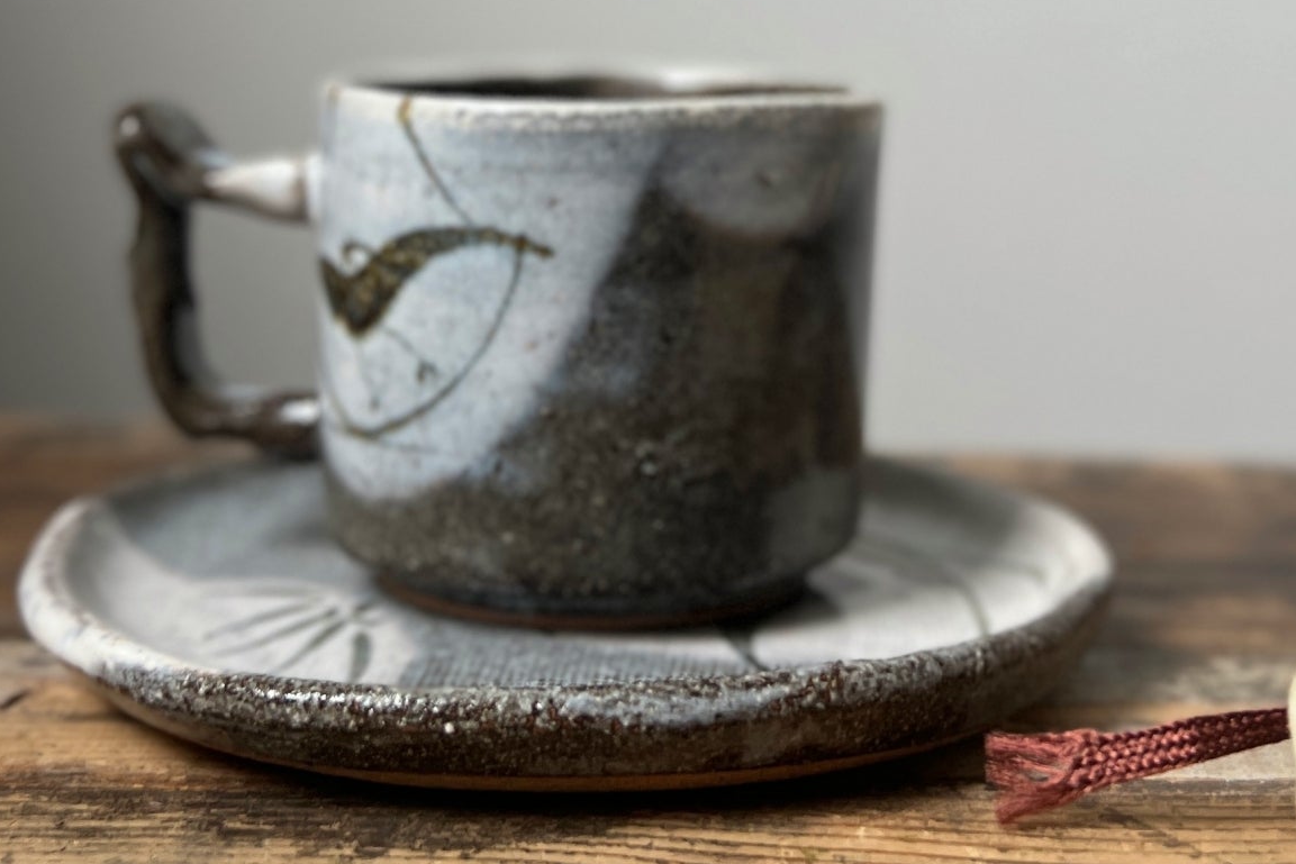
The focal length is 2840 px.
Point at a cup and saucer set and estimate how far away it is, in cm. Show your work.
Position in the image: (552, 463)
Endpoints: (72, 506), (1100, 547)
Size in pixels = sqrt((1100 - 72)^2 + (547 - 506)^2) = 1029 px
Real size ≈ 14.2 cm
Distance = focal length * real size / size in pixels = 2840 * 14.2 / 1029 = 39.2 cm
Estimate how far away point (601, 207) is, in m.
0.38
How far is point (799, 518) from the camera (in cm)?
40.3
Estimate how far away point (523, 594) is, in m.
0.39
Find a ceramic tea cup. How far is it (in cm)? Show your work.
Position in the image: (555, 332)
Endpoints: (134, 253), (859, 388)
Size in pixels = sqrt((859 - 134)^2 + (388 - 253)^2) = 737 px
Real size ≈ 10.1 cm
Distance = focal length * real size / size in pixels = 2840 * 10.1 / 737 = 38.9 cm
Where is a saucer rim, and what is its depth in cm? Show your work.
Position in the image: (574, 708)
Endpoints: (35, 640), (1047, 682)
Size in pixels = sqrt((1047 - 35)^2 + (682 - 640)^2) = 1013 px
Real size ≈ 12.6 cm
Distance = focal length * real size / size in pixels = 2840 * 12.6 / 1013 = 35.3 cm
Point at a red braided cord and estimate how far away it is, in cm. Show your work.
Position in the image: (1114, 755)
Endpoints: (990, 781), (1286, 725)
Size in pixels = sqrt((1286 - 990)^2 + (781 - 725)^2) = 301 px
Real size ≈ 3.7 cm
Distance = focal length * real size / size in pixels = 2840 * 3.7 / 301 = 34.9 cm
